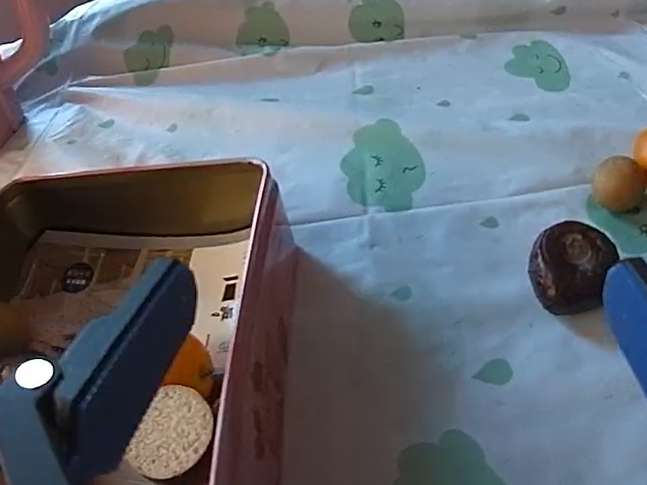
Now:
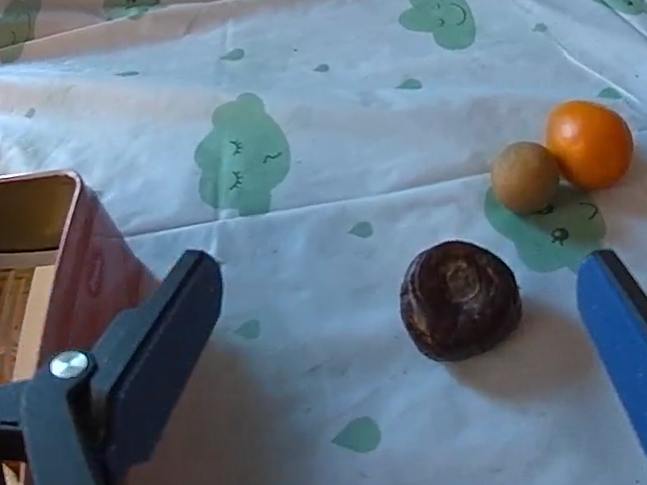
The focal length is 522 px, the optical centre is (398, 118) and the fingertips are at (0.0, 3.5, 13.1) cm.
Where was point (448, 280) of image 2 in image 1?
[567, 247]
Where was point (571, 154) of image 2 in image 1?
out of view
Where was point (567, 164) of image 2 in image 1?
out of view
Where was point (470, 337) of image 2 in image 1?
[585, 292]
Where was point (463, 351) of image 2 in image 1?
[579, 305]
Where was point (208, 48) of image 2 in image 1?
[339, 84]
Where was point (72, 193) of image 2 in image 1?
[259, 177]
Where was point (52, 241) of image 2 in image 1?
[213, 226]
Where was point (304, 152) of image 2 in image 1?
[437, 165]
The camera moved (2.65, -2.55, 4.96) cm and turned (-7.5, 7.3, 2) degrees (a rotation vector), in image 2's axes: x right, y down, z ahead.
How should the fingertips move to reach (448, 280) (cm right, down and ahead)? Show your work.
Same point in image 1: (567, 247)
Lens distortion: small
Corrected for the turn = (567, 247) rotated by (7.5, -7.3, -2) degrees = (496, 169)
Shift in y = 169 − 280 = -111 px
Pixels from centre = 169 − 118 = 51 px
Depth = (focal length × move down − pixels from centre × move ahead) ÷ shift = (522 × (-2.55) − 51 × 4.96) ÷ (-111) = (-1331.1 − 252.96) ÷ (-111) = -1584.06 ÷ (-111) = 14.3 cm
Right of the camera ≈ 1.4 cm
Down from the camera ≈ 4.6 cm
Offset = (right, down, depth) − fingertips = (1.4, 4.6, 14.3) − (0.0, 3.5, 13.1) = (1.4, 1.1, 1.2) cm
Is that point where the fingertips would close? maybe
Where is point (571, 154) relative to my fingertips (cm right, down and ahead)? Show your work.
Same point in image 1: out of view, so can't triangulate
Depth by eye ≈ 19.0 cm
Right of the camera ≈ 6.6 cm
Down from the camera ≈ 1.4 cm
Offset = (right, down, depth) − fingertips = (6.6, 1.4, 19.0) − (0.0, 3.5, 13.1) = (6.6, -2.1, 5.9) cm
Is that point where the fingertips would close? no
